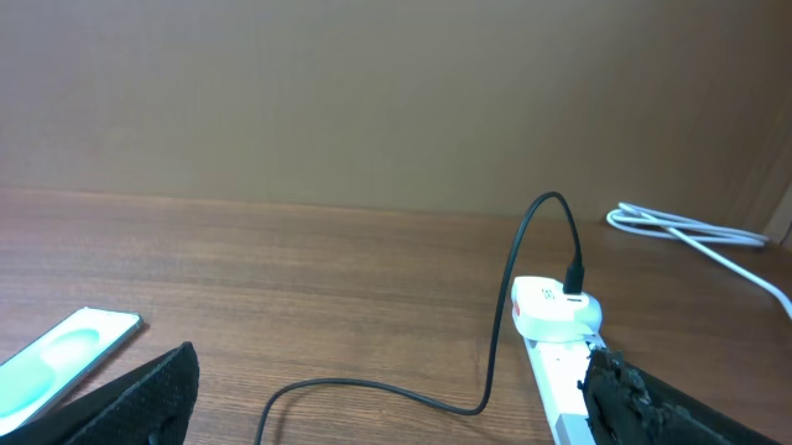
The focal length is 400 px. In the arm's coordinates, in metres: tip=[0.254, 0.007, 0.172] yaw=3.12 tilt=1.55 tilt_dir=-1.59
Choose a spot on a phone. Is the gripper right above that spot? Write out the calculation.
Phone: pixel (42, 372)
Spot straight below the gripper: below the image
Offset right in the image ~ -0.265 m
Offset up in the image ~ 0.156 m
Image right, in the arm's axes = (cos(yaw), sin(yaw)) = (cos(3.12), sin(3.12)) = (-1.000, 0.022)
Image up, in the arm's axes = (-sin(yaw), cos(yaw)) = (-0.022, -1.000)
Move = offset right * image right + offset up * image up = -0.265 * (-1.000, 0.022) + 0.156 * (-0.022, -1.000) = (0.262, -0.162) m
New position = tip + move = (0.254, 0.007) + (0.262, -0.162) = (0.516, -0.155) m
Distance to move = sqrt(0.262**2 + (-0.162)**2) = 0.308 m
Lined up (within 0.02 m)? 0.308 >= 0.02, so no
